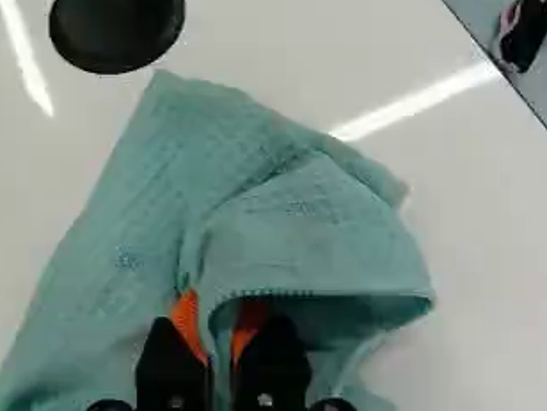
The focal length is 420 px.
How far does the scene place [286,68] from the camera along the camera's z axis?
0.888 feet

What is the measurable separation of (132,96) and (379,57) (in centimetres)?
15.4

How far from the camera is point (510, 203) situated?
25.2 cm

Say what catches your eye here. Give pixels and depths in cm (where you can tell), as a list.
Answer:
- round black disc [114, 16]: 27.4 cm
- green towel [245, 187]

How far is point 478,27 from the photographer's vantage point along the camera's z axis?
1.320m

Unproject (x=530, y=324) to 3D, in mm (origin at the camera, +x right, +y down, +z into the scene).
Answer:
(129, 61, 230)

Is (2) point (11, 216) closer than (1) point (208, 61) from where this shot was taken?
Yes

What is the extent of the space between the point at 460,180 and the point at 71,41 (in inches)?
9.91

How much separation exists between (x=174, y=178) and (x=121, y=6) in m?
0.157

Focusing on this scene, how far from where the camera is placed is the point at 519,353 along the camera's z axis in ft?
0.735

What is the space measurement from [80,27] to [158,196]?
15.5cm

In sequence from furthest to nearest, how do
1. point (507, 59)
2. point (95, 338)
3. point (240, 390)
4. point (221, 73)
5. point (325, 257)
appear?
point (507, 59) > point (221, 73) > point (95, 338) > point (325, 257) > point (240, 390)

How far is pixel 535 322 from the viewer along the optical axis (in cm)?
23.0

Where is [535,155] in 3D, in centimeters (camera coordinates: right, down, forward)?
(14.7, -2.7, 26.4)

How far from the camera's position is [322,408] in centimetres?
12.8

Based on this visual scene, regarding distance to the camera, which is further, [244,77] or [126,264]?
[244,77]

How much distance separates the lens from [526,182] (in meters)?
0.257

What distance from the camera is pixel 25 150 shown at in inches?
9.39
